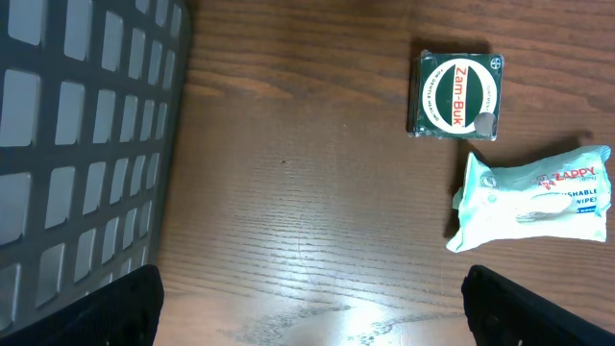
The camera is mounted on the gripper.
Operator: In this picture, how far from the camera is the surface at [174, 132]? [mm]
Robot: 273 mm
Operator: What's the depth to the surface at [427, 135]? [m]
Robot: 0.26 m
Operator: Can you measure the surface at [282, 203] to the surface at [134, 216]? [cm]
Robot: 12 cm
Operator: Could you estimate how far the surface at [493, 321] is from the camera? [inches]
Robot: 3 in
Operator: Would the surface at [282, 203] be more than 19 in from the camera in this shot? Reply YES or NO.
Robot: NO
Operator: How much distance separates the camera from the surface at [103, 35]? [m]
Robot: 0.15 m
